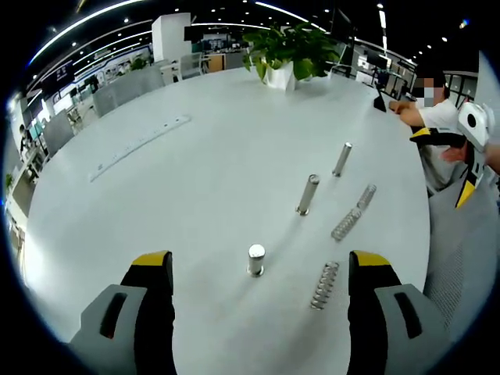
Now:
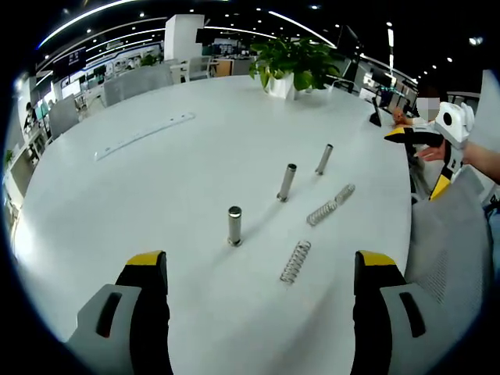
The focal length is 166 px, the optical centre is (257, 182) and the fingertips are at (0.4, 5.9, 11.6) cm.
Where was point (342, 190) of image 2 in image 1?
[363, 193]
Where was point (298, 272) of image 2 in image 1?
[327, 296]
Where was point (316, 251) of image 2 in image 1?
[343, 269]
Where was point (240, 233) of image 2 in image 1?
[262, 265]
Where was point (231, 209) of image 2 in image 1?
[252, 250]
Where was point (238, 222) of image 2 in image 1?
[261, 261]
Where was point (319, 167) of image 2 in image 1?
[337, 168]
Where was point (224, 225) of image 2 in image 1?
[243, 253]
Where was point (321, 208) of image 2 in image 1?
[345, 219]
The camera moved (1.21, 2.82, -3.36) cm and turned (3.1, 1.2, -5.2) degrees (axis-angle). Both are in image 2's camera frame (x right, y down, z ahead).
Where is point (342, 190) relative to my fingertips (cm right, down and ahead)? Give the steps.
Same point in image 1: (363, 193)
Lens distortion: too large to triangulate
Depth by eye ≈ 24.6 cm
Right of the camera ≈ 14.0 cm
Down from the camera ≈ 1.3 cm
From the fingertips = (right, down, depth) - fingertips = (14.0, 1.3, 24.6) - (0.4, 5.9, 11.6) = (13.6, -4.6, 13.0) cm
If I closed now, would that point be between the fingertips? no
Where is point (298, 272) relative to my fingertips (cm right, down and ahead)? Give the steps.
Same point in image 1: (327, 296)
Lens distortion: too large to triangulate
Depth by eye ≈ 15.5 cm
Right of the camera ≈ 4.4 cm
Down from the camera ≈ 9.7 cm
From the fingertips = (right, down, depth) - fingertips = (4.4, 9.7, 15.5) - (0.4, 5.9, 11.6) = (4.0, 3.8, 3.9) cm
If I closed now, would that point be between the fingertips? no
